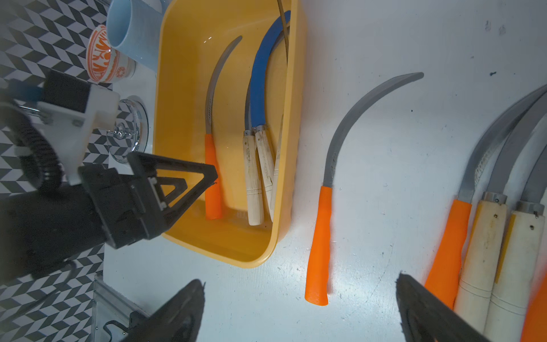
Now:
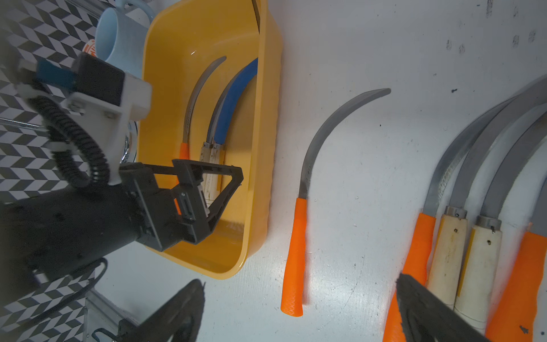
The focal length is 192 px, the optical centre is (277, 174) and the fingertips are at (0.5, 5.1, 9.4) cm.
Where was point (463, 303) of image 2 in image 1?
[502, 289]
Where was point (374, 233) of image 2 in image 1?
[404, 221]
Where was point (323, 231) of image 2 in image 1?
[349, 220]
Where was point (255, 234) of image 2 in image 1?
[281, 223]
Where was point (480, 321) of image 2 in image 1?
[521, 307]
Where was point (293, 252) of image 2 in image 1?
[317, 242]
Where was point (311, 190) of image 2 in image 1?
[336, 178]
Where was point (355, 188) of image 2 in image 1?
[383, 176]
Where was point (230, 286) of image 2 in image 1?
[248, 277]
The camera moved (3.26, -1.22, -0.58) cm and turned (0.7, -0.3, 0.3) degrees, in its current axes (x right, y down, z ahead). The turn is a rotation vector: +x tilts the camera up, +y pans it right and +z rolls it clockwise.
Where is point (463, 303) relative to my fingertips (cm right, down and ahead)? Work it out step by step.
In image 1: (502, 289)
Lens distortion: small
With the camera's turn undone = (502, 289) rotated by (-0.7, 0.3, -0.3) degrees = (507, 292)
Disparity in x = 507 - 463 = 44 px
Pixels from centre = 507 - 277 = 230 px
Depth = (focal length * move right - pixels from centre * move ahead) / disparity = (192 * 3.26 - 230 * (-0.58)) / 44 = (625.92 - (-133.4)) / 44 = 759.32 / 44 = 17.3 cm
Right of the camera ≈ 16.8 cm
Down from the camera ≈ 10.9 cm
From the fingertips = (right, down, depth) - fingertips = (16.8, 10.9, 17.3) - (0.5, 5.1, 9.4) = (16.3, 5.8, 7.9) cm
Between the fingers? no
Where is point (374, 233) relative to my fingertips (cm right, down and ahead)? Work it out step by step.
In image 1: (404, 221)
Lens distortion: small
With the camera's turn undone = (404, 221) rotated by (-0.7, 0.3, -0.3) degrees = (406, 223)
Disparity in x = 406 - 374 = 32 px
Pixels from centre = 406 - 277 = 129 px
Depth = (focal length * move right - pixels from centre * move ahead) / disparity = (192 * 3.26 - 129 * (-0.58)) / 32 = (625.92 - (-74.82)) / 32 = 700.74 / 32 = 21.9 cm
Right of the camera ≈ 11.0 cm
Down from the camera ≈ 6.3 cm
From the fingertips = (right, down, depth) - fingertips = (11.0, 6.3, 21.9) - (0.5, 5.1, 9.4) = (10.5, 1.2, 12.5) cm
Between the fingers? no
